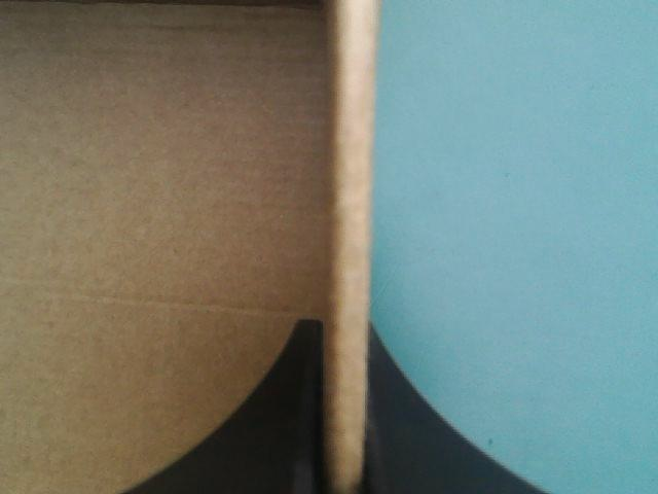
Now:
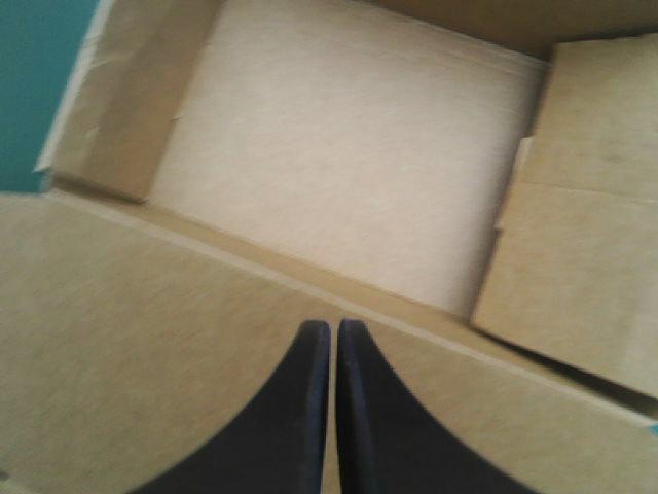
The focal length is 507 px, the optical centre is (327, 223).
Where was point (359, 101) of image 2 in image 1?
out of view
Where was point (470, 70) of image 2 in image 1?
out of view
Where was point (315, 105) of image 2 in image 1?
out of view
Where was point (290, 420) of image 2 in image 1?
on the gripper
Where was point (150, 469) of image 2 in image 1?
out of view
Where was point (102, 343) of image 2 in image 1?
out of view
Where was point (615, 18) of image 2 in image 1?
out of view
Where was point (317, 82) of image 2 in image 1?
out of view
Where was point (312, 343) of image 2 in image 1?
on the gripper
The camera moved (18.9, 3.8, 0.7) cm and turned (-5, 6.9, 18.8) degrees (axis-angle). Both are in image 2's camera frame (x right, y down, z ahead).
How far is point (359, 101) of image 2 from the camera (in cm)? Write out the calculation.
Same point in image 1: out of view, so can't triangulate
Depth ~ 32.8 cm
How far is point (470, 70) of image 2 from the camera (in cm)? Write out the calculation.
Same point in image 1: out of view, so can't triangulate
Depth ~ 32.9 cm
